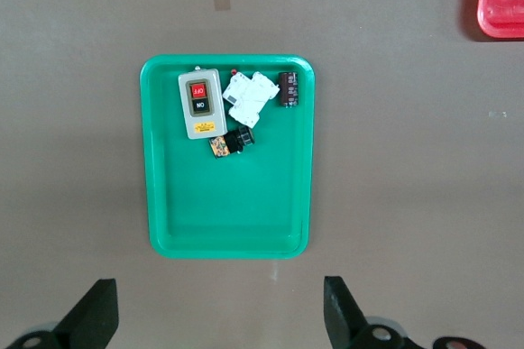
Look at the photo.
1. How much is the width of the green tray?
I'd put it at 10.3 inches.
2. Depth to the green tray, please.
23.5 inches or so.
